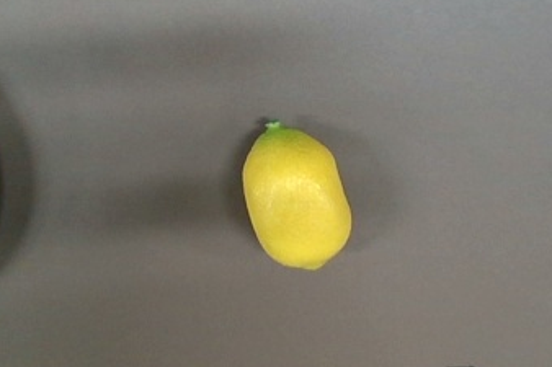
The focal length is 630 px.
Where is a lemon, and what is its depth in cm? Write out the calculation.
Pixel: (296, 203)
Endpoints: (271, 121), (316, 268)
Size in pixels = √((316 − 271)² + (268 − 121)²) = 154 px
Real size ≈ 9.2 cm
Depth = focal length × real size ÷ size in pixels = 630 × 9.2 ÷ 154 = 37.6 cm
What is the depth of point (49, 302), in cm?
43.7
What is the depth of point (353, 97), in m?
0.400
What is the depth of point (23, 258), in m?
0.429
